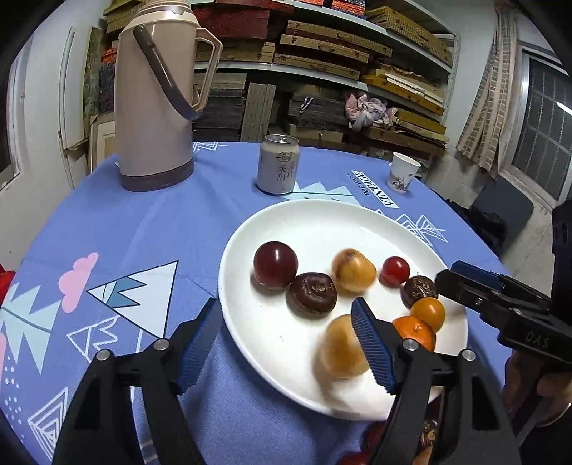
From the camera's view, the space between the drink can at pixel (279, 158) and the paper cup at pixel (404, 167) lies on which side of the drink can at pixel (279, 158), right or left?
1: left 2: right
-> 2
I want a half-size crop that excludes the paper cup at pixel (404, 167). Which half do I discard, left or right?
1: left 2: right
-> 2
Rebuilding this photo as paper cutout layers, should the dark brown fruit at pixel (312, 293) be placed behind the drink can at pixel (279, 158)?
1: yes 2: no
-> 2
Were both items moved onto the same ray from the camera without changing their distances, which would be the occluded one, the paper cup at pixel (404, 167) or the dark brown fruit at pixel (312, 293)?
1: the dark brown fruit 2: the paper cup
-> 2
